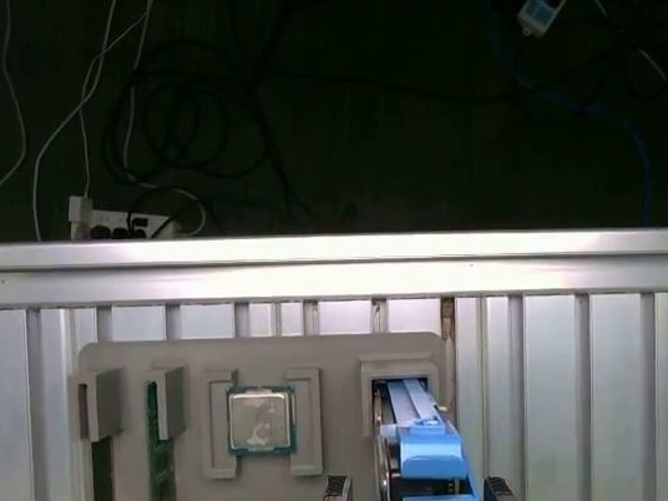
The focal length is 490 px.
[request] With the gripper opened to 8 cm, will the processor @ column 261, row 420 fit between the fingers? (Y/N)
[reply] Y
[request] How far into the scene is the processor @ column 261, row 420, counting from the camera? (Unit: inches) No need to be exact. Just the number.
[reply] 10
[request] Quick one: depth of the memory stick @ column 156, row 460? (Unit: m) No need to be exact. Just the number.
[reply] 0.25
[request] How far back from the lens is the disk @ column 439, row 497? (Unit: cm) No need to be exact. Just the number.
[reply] 13
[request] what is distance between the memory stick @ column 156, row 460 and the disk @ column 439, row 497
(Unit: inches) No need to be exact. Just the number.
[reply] 7
